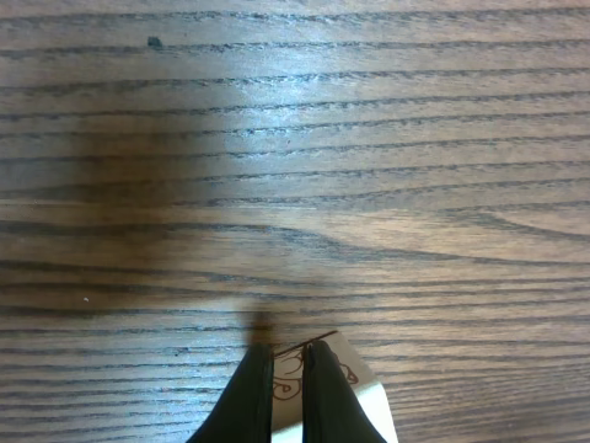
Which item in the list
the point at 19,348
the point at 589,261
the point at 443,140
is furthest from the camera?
the point at 589,261

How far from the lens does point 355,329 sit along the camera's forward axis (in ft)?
0.416

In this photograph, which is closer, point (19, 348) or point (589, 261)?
point (19, 348)

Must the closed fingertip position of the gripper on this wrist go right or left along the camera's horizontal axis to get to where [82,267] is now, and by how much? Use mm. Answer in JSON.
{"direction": "left", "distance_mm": 51}

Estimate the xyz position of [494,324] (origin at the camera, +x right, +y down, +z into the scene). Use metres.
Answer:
(0.070, 0.036, 0.141)

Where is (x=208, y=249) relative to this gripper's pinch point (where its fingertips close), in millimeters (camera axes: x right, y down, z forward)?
(-20, -26, 14)

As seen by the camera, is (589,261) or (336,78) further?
(589,261)

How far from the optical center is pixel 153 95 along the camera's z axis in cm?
9.8

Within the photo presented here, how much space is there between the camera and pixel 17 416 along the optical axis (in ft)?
0.343

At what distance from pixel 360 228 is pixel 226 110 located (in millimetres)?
51

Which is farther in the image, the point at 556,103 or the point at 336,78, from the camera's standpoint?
the point at 556,103

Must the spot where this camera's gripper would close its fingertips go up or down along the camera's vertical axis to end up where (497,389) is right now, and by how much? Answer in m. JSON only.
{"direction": "down", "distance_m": 0.028}

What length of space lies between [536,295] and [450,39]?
0.093m

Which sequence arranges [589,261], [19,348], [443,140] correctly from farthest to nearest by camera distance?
[589,261] > [443,140] > [19,348]

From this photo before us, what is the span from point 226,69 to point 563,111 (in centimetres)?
10.8

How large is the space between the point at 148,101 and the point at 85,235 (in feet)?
0.123

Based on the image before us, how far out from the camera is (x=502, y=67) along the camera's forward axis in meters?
0.122

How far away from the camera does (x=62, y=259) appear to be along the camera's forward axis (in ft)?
0.327

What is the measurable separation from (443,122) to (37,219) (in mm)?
114

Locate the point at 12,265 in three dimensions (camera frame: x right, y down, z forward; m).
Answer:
(-0.071, 0.011, 0.097)

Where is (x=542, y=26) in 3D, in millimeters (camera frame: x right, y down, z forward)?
(75, -59, 122)

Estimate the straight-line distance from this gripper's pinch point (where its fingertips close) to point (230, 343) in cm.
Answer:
2.6

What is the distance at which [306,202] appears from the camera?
0.374 feet

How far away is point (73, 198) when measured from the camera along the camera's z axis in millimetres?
98

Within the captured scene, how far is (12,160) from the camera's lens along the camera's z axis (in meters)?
0.092

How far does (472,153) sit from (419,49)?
0.117 ft

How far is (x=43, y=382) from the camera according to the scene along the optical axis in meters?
0.104
